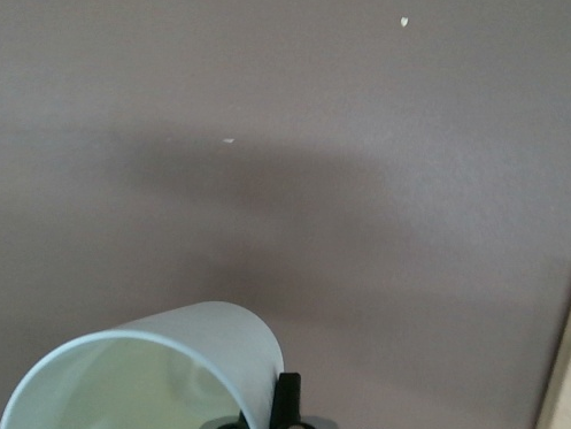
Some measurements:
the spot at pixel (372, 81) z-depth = 26.8 centimetres
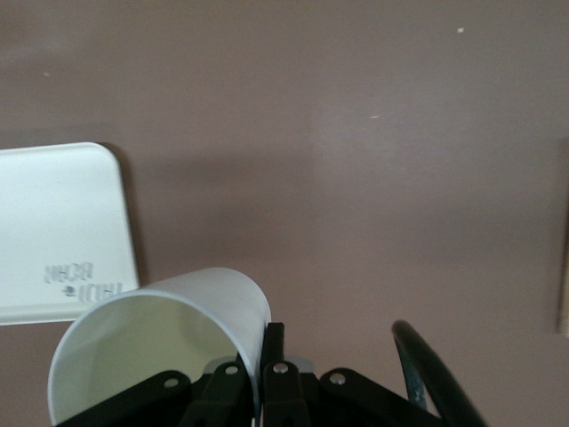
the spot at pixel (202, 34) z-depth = 38.4 centimetres
